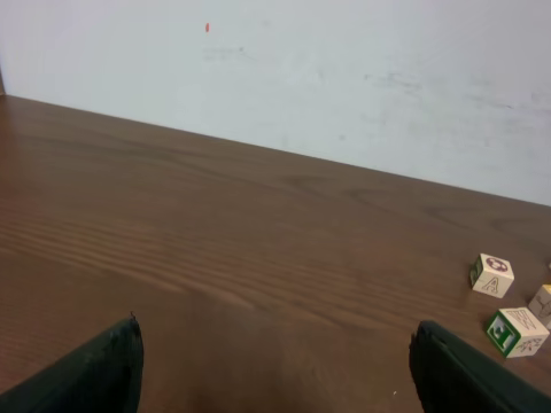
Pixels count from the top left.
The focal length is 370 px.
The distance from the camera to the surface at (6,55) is 61.3 centimetres.
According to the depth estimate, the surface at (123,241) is 37.3 centimetres from the camera.
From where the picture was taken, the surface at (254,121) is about 60.3 centimetres away.
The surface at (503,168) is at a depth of 57.5 centimetres.
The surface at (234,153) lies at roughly 58.6 centimetres from the camera.
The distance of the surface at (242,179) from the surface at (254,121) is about 13.3 centimetres.
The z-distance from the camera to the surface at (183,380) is 25.9 centimetres.
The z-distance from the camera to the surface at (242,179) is 51.7 centimetres.
